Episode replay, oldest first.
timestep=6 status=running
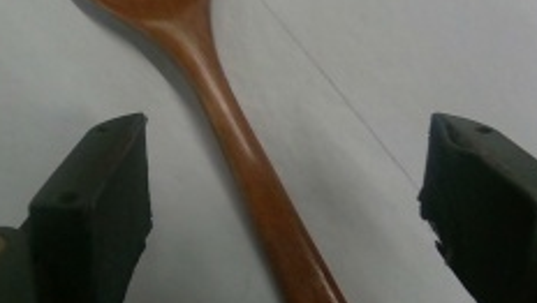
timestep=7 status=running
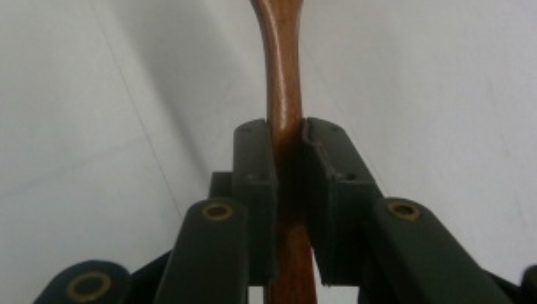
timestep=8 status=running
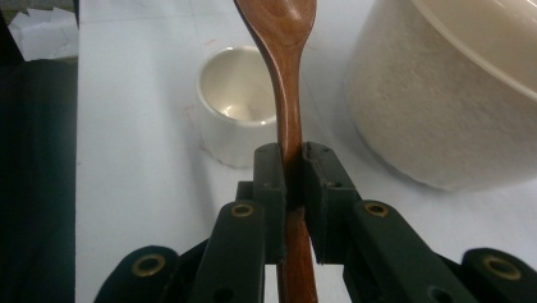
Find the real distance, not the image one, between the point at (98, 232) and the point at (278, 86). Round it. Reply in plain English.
They're about 0.17 meters apart.
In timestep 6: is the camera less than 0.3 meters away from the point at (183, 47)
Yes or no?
yes
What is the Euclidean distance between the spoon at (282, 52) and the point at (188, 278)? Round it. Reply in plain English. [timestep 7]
Around 0.06 meters.
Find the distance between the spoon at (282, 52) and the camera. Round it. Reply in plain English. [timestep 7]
It's about 0.10 meters away.
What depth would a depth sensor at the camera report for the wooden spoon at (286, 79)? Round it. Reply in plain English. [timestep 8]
Maybe 0.10 meters.
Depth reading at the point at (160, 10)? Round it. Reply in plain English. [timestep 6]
About 0.12 meters from the camera.
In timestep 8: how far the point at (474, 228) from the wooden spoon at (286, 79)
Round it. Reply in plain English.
0.23 meters or so.
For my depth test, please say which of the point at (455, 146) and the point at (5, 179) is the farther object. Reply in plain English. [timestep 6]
The point at (5, 179) is further.
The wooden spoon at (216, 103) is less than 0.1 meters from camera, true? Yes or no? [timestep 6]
no
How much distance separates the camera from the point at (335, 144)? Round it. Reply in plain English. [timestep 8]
That's 0.24 meters.
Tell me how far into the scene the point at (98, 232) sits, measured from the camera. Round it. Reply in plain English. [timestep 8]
Approximately 0.19 meters.
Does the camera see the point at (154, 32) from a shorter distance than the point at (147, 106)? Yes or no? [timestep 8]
no
